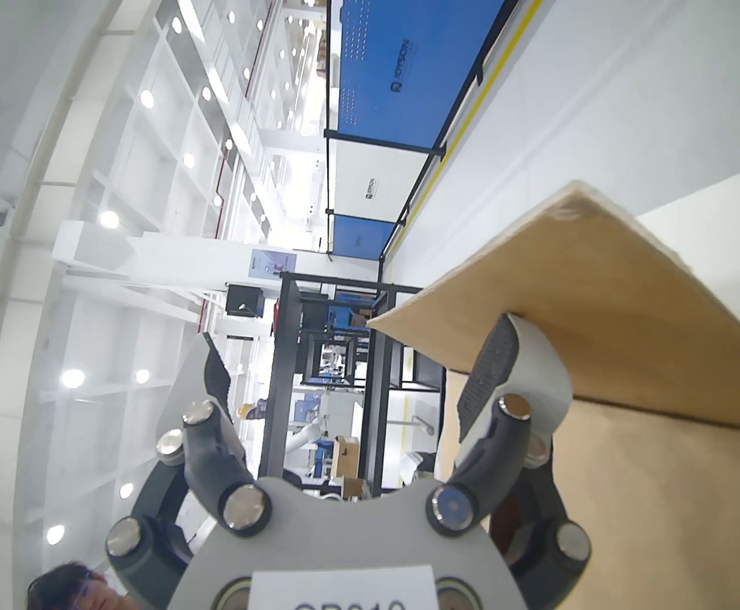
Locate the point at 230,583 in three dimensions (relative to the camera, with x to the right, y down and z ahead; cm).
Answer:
(-2.4, 5.0, 4.9)

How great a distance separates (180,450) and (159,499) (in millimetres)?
12

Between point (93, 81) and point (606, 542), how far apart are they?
449.5 cm

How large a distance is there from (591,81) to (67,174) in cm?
408.7

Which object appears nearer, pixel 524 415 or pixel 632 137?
pixel 524 415

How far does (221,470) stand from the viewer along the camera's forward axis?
0.066 meters

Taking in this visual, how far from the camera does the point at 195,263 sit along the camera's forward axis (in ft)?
11.698

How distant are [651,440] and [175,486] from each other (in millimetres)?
190

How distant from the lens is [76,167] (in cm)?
249.2

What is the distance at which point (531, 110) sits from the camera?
1.431 meters

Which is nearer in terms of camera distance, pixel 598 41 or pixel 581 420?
pixel 581 420

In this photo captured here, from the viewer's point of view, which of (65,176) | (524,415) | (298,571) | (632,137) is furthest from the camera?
(65,176)

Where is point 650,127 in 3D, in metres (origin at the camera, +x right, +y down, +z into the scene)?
(0.921, -0.576, 0.788)

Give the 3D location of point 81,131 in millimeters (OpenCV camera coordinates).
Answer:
(-2788, -1747, 2503)

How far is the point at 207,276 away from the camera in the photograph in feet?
11.732

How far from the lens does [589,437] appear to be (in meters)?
0.147

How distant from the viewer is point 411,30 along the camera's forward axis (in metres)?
1.632

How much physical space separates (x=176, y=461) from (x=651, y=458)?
0.625ft

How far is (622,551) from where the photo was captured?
120 millimetres

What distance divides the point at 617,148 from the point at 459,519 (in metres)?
1.377

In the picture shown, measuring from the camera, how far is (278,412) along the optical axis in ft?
2.722

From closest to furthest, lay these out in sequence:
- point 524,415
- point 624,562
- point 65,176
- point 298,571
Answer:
point 298,571 < point 524,415 < point 624,562 < point 65,176
